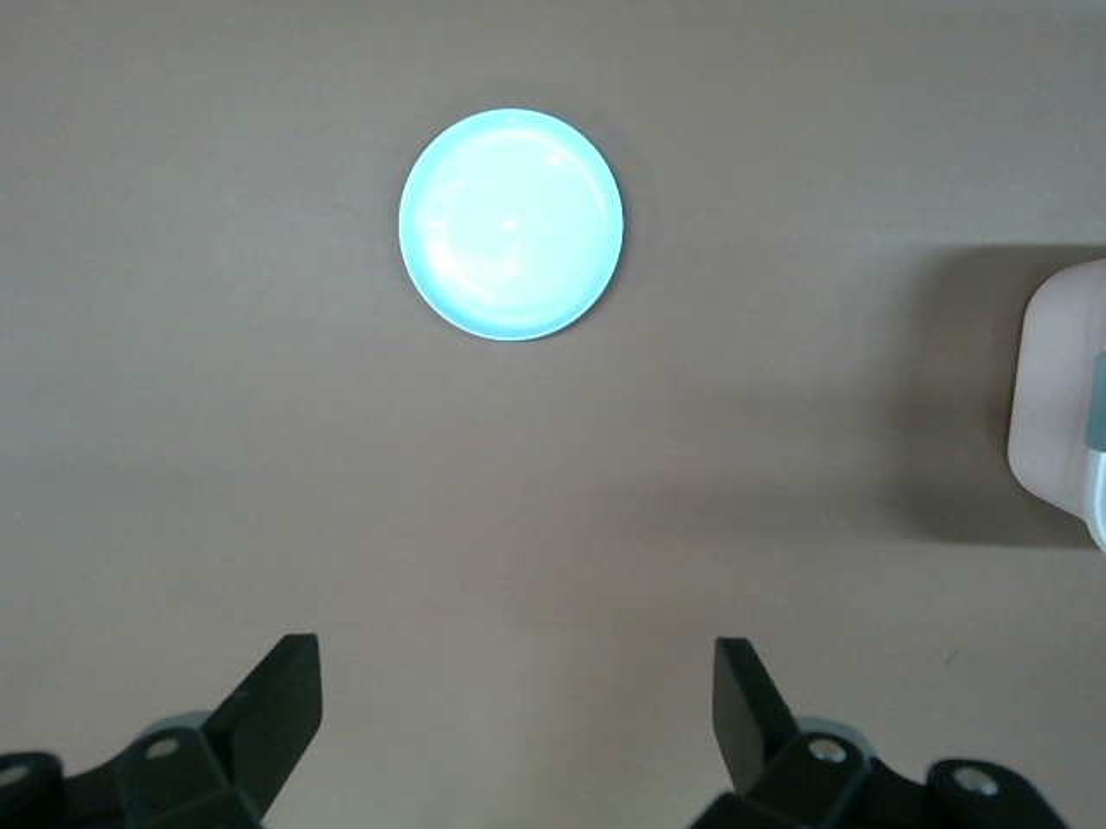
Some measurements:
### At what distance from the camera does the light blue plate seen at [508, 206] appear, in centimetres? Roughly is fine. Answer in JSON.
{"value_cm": 56}

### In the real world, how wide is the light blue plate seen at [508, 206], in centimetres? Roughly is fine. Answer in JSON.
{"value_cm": 18}

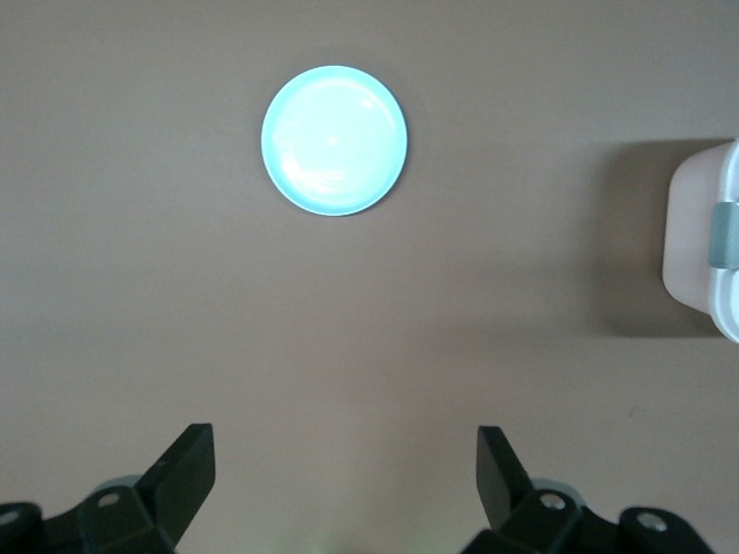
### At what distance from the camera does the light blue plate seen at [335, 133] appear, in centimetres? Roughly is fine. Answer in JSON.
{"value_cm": 58}

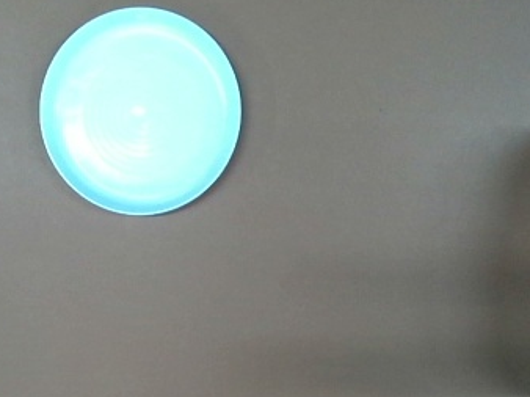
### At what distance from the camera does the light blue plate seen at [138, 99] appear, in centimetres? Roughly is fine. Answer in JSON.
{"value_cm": 56}

